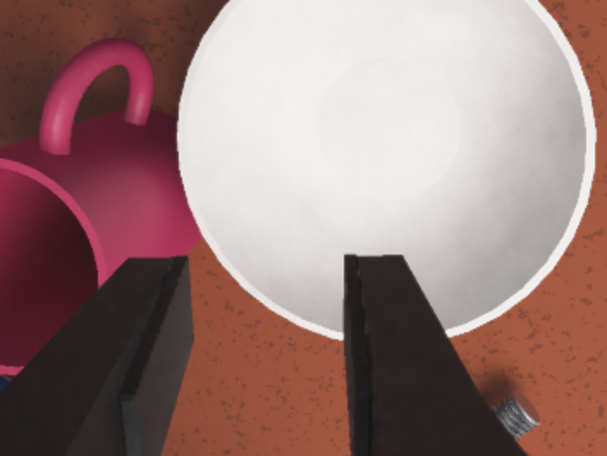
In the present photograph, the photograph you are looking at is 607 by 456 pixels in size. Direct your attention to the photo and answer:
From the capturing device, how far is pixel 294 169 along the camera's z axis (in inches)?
12.13

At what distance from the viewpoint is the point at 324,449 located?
356 millimetres

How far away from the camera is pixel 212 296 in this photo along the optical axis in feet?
1.126

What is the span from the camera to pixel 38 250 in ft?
0.998

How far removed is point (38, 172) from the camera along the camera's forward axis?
0.720 ft

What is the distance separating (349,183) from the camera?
0.309 meters
